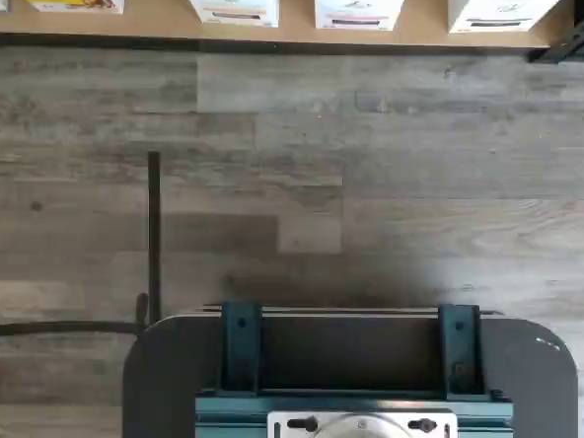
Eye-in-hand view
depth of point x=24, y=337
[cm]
101.0 cm
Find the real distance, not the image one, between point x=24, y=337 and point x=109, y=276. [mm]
174 mm
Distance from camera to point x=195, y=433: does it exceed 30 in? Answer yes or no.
No
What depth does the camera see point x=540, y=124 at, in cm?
98.0 cm
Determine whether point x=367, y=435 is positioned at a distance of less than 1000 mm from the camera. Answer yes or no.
Yes
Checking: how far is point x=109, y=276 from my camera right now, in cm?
100.6 cm
